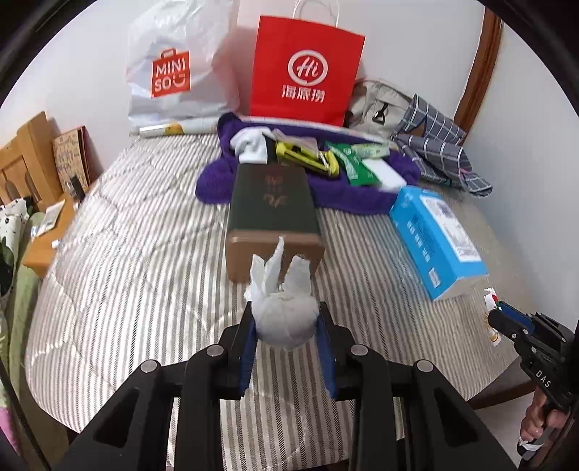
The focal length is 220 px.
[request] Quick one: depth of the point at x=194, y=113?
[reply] 0.364 m
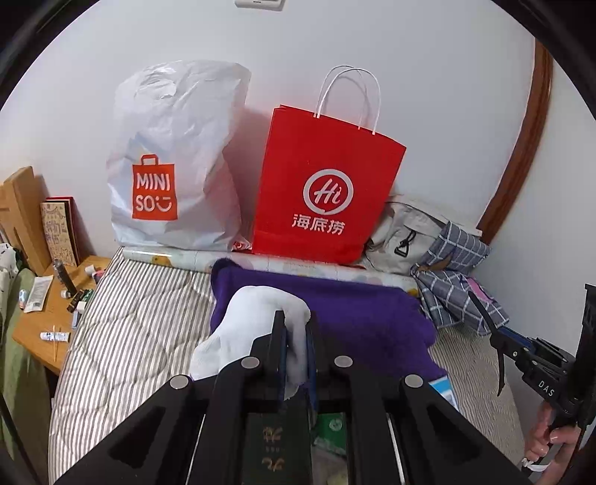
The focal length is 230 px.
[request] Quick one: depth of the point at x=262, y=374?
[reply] 0.073 m
